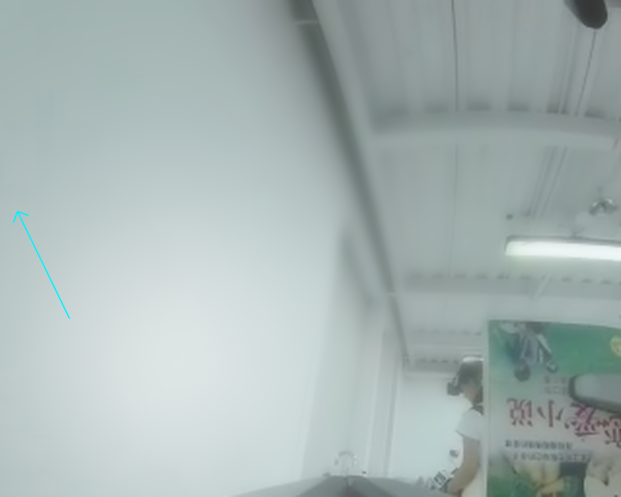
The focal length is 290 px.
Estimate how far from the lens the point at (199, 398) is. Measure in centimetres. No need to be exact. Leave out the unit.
69

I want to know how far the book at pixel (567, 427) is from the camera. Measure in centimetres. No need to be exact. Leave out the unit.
15

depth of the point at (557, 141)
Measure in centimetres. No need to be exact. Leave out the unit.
145

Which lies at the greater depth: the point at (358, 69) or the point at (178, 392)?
point at (358, 69)

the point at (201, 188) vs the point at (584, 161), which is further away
point at (584, 161)

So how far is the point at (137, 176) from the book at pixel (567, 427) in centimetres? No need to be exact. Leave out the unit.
79

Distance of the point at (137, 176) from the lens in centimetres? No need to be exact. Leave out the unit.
62

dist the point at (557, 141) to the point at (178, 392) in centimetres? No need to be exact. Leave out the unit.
220

